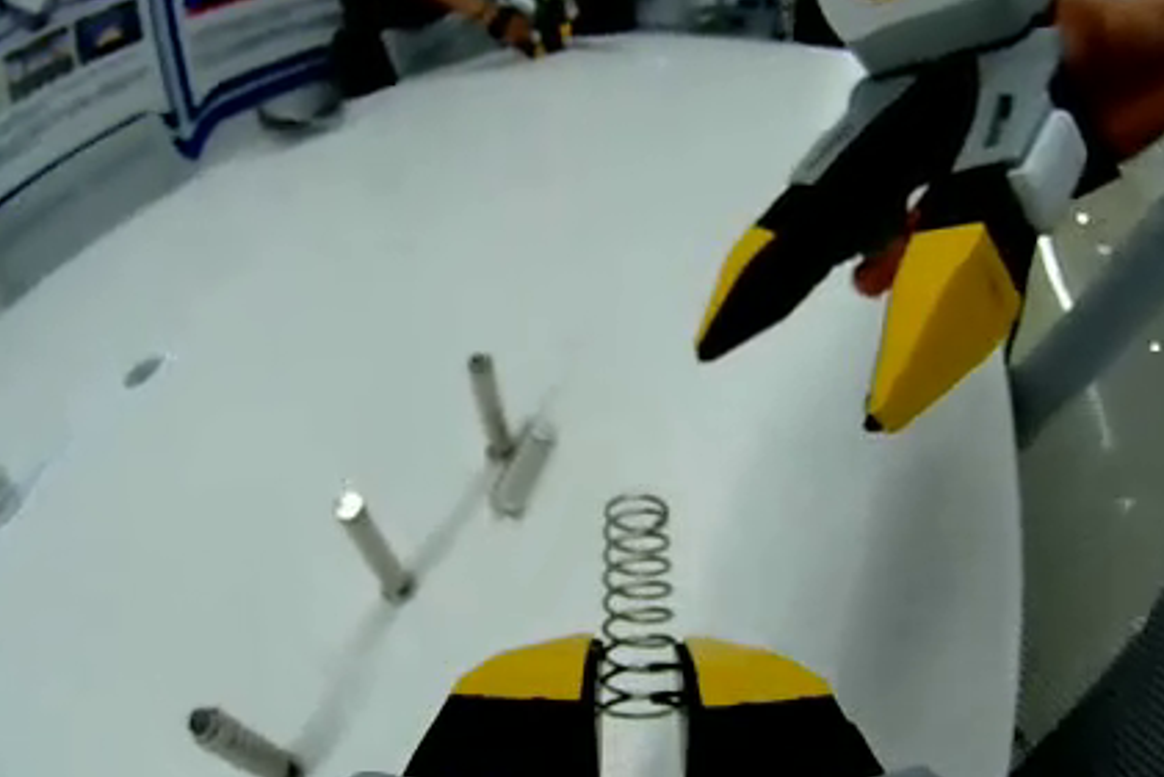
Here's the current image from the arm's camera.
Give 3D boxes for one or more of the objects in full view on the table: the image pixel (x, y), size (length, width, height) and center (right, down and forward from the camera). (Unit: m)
- silver metal cylinder: [352, 512], [0.014, 0.012, 0.057], [-0.080, 0.065, 0.217] m
- silver metal cylinder: [501, 441], [0.013, 0.009, 0.055], [-0.042, 0.013, 0.273] m

